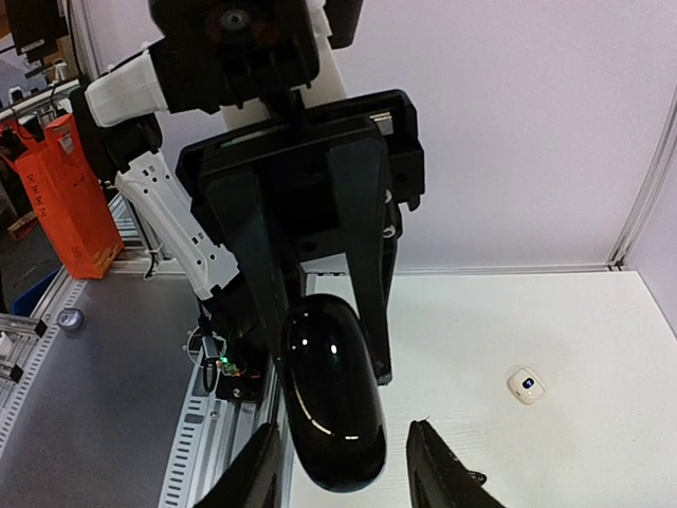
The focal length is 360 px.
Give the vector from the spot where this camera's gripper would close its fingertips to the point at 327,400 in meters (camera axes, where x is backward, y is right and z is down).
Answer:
(0.019, -0.004, -0.021)

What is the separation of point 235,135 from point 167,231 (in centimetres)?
31.5

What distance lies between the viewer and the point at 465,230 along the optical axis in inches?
25.79

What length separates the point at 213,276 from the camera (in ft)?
1.382

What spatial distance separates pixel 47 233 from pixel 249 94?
766 mm

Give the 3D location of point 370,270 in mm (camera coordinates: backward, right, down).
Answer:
(-107, 9, 5)

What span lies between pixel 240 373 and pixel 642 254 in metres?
0.817

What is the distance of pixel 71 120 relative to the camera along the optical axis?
52.5 cm

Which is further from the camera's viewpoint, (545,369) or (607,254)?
(607,254)

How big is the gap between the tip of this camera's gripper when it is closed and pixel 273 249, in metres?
0.063

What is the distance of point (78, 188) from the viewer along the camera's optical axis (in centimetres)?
57.9

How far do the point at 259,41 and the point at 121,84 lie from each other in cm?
29.3

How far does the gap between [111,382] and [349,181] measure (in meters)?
0.578

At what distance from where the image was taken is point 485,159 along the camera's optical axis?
556 millimetres

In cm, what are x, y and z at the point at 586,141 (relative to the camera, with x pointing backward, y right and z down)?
(-51.1, 43.3, -19.6)

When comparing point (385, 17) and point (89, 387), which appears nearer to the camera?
point (385, 17)

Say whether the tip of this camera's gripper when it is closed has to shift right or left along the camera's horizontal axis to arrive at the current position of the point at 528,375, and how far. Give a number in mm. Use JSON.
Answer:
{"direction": "right", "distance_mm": 268}

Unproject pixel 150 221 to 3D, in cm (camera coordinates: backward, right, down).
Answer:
(-40.4, -23.4, -3.9)

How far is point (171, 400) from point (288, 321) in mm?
487

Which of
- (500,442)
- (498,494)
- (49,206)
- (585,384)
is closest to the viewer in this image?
(498,494)

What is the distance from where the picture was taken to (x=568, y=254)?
0.684 m

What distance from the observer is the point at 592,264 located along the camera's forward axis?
696mm

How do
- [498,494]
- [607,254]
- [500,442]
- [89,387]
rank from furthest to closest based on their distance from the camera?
[607,254]
[89,387]
[500,442]
[498,494]

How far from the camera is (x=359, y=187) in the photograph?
4.44 inches

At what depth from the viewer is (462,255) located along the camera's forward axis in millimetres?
696

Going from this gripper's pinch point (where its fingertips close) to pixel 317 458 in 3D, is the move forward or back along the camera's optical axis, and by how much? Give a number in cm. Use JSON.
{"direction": "back", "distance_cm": 2.3}

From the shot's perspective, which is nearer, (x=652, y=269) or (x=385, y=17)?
(x=385, y=17)
